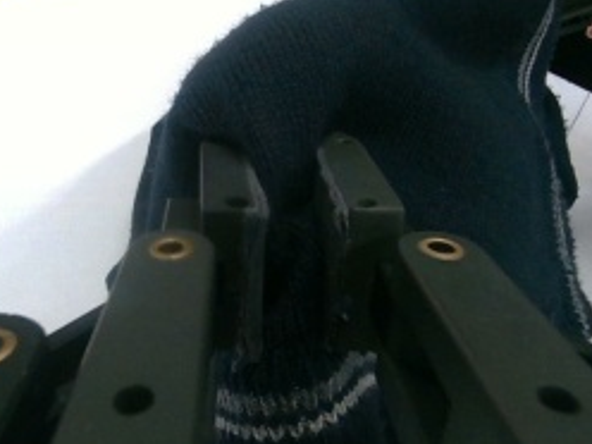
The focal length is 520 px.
(1) Please determine whether the knit at (x=402, y=89) is closer to the camera than point (x=1, y=87).
Solution: Yes
(2) closer one? point (x=364, y=58) / point (x=170, y=15)
Solution: point (x=364, y=58)
(3) Judging from the image, how far is point (x=321, y=220) from the knit at (x=402, y=89)? Answer in inches. Round it.
Solution: 2
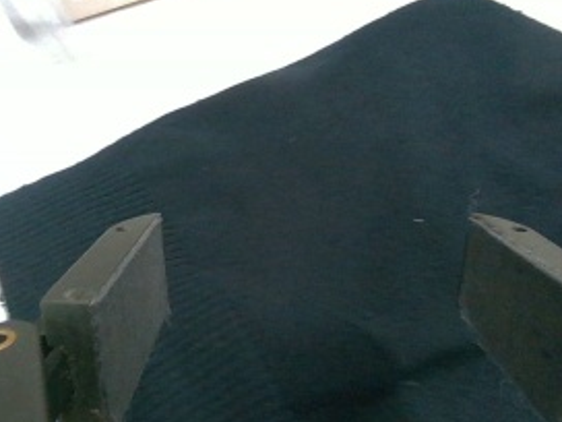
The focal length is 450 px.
(4) closer one? point (x=116, y=123) / point (x=13, y=232)
Solution: point (x=13, y=232)
(5) Judging from the image, how far is the dark cloth at (x=331, y=218) from point (x=422, y=197)? Answer in inches. Round it.
Solution: 2
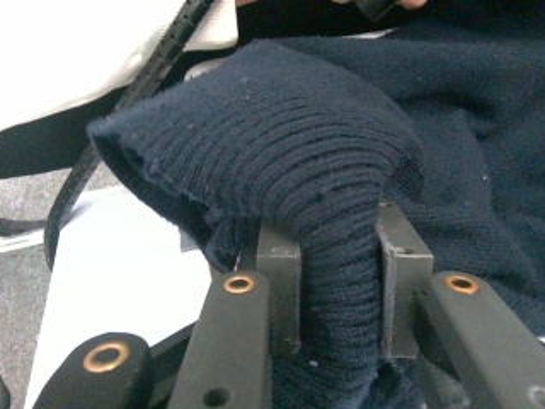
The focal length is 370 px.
(6) closer one? the sweater at (x=292, y=135) / point (x=31, y=210)
Solution: sweater at (x=292, y=135)
(7) Judging from the image, how far is point (x=184, y=389) from point (x=142, y=53)? Answer in inches. Round it.
Solution: 8
